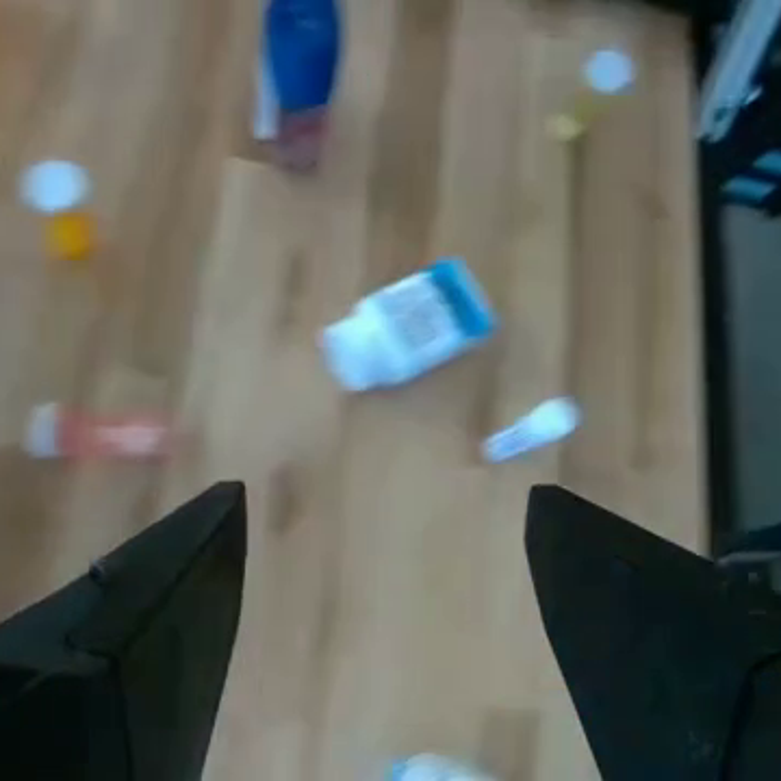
(1) Sweeping across the image from its right edge, which of the blue-labelled bottle at x=300, y=53 or the white bottle at x=421, y=322 would the gripper draw level with first?
Solution: The white bottle.
(2) In the camera's image, would moving the white bottle at x=421, y=322 straight to the right head it toward the blue-labelled bottle at x=300, y=53?
Solution: No.
(3) Starting a slow upward pan at the bottom of the picture, which would a viewer see before the other: the blue-labelled bottle at x=300, y=53 or the white bottle at x=421, y=322?
Solution: The white bottle.
